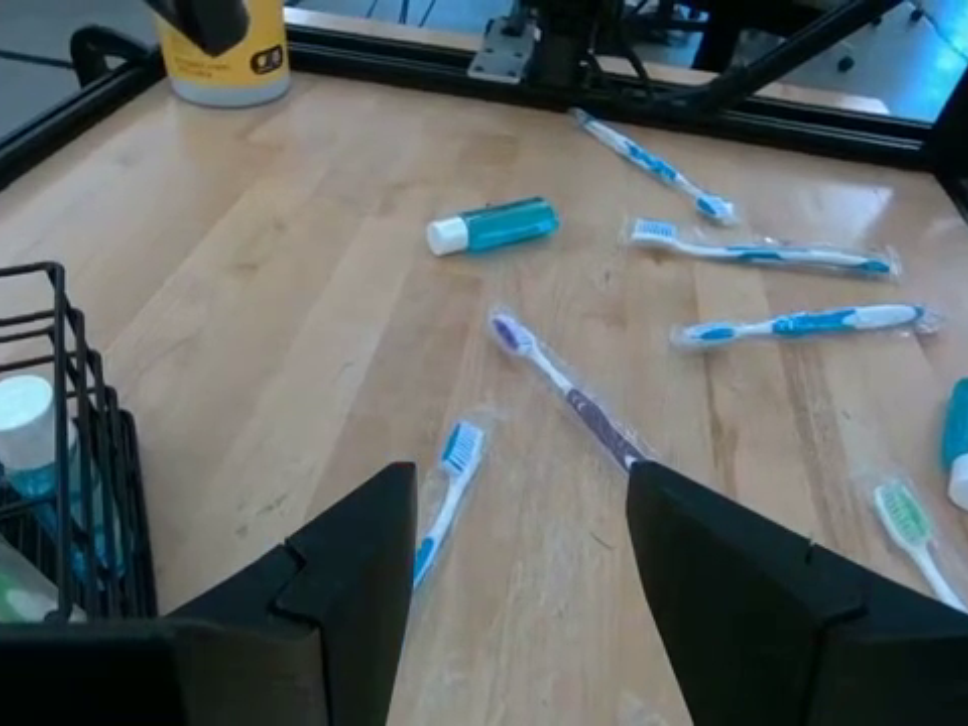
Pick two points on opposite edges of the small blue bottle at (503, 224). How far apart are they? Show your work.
Real size: about 9.4 cm
Endpoints: (428, 242), (556, 213)
Size in the image = sqrt((556 - 428)^2 + (242 - 213)^2) = 131 px
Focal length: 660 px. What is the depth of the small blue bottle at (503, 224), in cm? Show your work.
Depth = focal length * real size / size in the image = 660 * 9.4 / 131 = 47.4 cm
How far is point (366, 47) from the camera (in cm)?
65.9
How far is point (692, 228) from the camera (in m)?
0.490
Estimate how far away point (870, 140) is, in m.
0.591
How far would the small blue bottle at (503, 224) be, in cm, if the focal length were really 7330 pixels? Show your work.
Depth = focal length * real size / size in the image = 7330 * 9.4 / 131 = 526.0 cm
